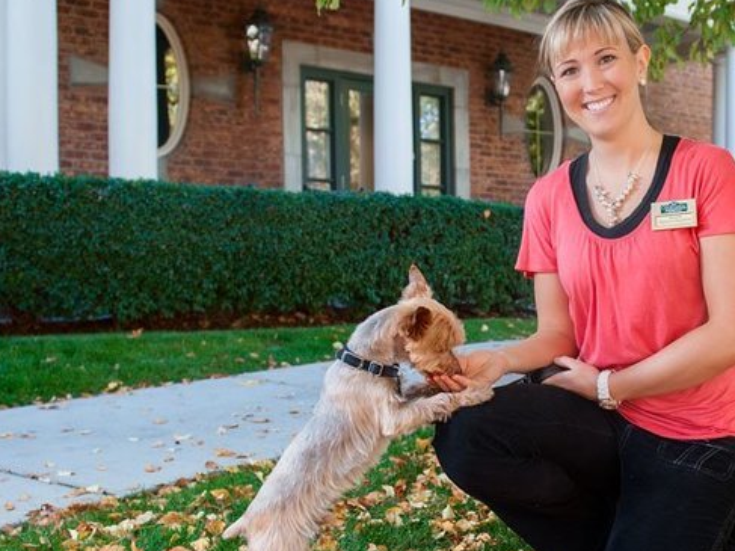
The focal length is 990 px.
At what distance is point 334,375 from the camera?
293 centimetres

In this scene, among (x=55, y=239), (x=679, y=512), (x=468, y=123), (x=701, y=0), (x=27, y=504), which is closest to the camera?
(x=679, y=512)

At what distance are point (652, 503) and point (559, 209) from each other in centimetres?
92

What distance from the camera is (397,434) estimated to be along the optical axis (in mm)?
2818

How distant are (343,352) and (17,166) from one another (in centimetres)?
774

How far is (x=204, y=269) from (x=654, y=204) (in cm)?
767

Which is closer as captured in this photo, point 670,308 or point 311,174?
point 670,308

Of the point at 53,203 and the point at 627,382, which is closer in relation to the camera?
the point at 627,382

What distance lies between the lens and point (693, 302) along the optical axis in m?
2.70

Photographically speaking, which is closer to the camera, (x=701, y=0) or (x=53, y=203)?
(x=701, y=0)

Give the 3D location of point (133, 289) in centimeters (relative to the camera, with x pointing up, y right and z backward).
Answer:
(-13, -217, -955)

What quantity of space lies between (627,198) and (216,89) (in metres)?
11.2

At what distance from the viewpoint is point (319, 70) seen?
14460mm

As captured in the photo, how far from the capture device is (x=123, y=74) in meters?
10.4

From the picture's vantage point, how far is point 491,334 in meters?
9.86

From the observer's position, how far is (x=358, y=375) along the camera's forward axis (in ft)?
9.39

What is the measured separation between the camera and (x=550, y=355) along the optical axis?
3.05 m

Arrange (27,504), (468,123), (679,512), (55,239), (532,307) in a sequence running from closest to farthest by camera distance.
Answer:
(679,512)
(27,504)
(55,239)
(532,307)
(468,123)

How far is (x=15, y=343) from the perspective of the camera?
8.34m

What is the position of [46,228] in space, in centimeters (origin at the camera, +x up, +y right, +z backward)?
(41, -282, -910)

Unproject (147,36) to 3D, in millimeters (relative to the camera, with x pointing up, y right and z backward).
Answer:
(2458, -2251, -10510)

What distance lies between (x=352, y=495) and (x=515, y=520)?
152 cm

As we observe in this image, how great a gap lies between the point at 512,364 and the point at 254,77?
11220mm
